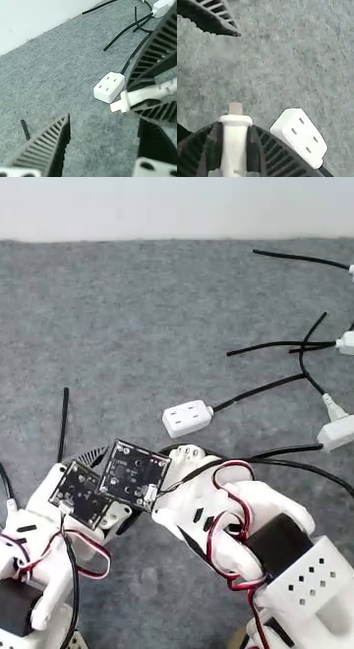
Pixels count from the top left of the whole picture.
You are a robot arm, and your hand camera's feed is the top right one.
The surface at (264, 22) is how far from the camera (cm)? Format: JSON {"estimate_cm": 28.4}
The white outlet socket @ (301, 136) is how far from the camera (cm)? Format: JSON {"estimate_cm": 24.8}
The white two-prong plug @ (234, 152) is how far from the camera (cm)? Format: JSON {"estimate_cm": 11.7}
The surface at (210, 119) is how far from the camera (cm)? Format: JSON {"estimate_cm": 23.7}
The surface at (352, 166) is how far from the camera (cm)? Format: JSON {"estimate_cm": 29.7}
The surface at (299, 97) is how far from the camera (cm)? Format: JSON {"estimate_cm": 28.5}
